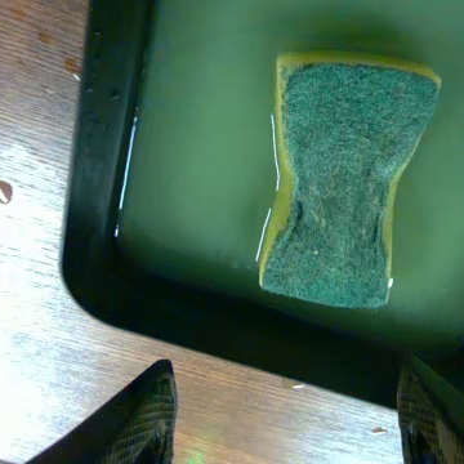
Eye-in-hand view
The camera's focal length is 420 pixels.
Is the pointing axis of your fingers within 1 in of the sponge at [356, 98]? No.
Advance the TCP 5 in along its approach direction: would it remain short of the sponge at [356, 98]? No.
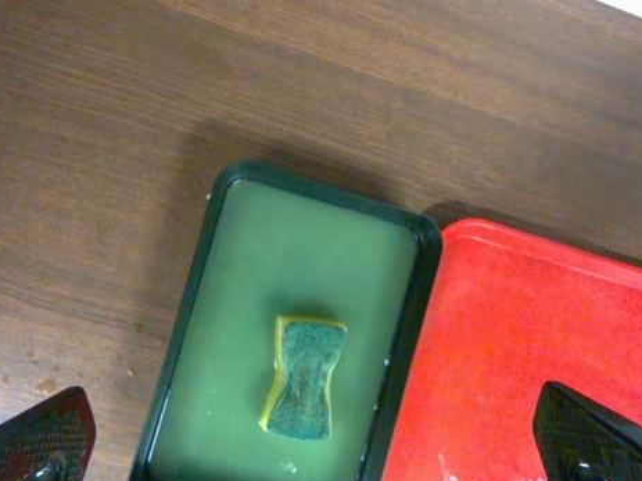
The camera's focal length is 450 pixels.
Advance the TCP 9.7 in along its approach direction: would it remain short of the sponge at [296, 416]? No.
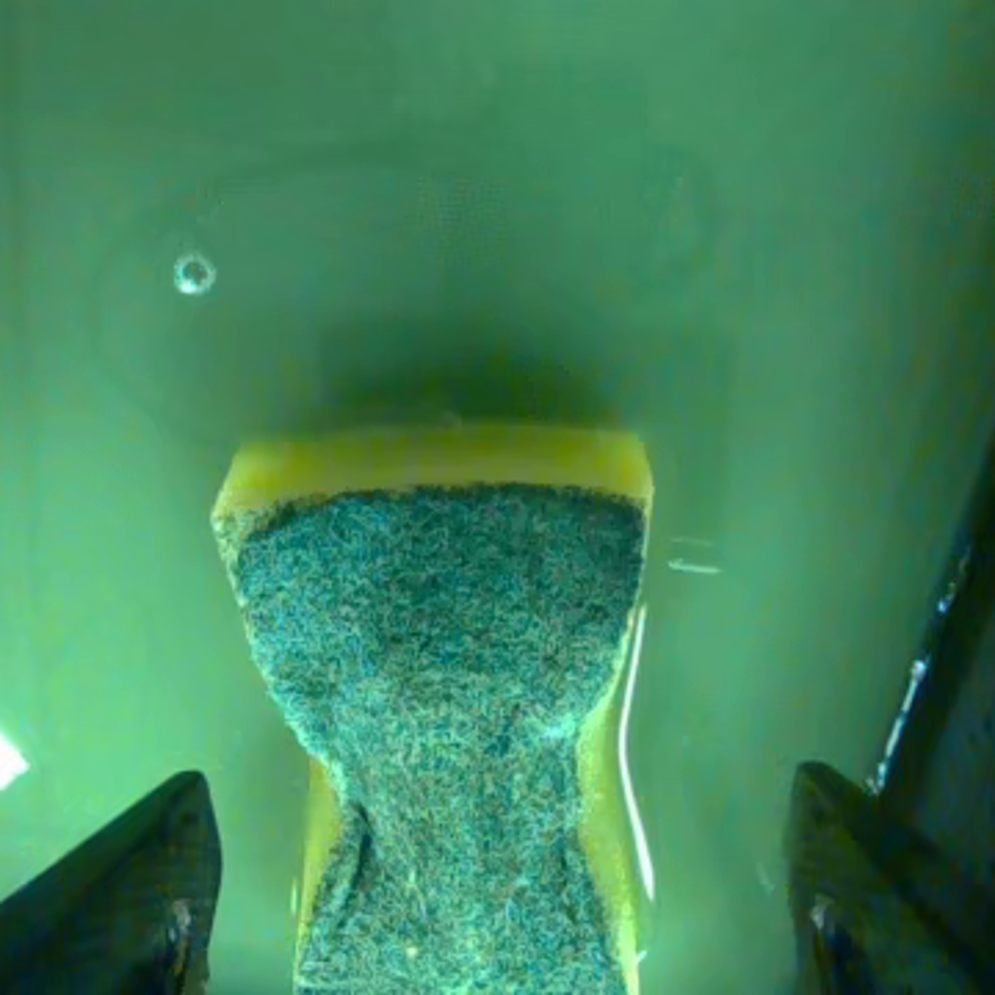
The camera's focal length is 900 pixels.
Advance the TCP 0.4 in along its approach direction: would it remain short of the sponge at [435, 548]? Yes.
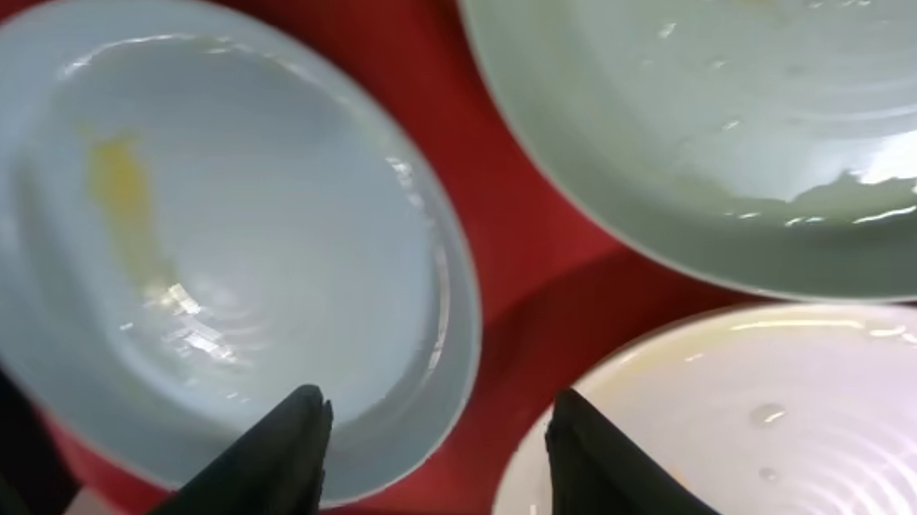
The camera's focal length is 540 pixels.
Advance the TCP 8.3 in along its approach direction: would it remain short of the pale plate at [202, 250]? No.
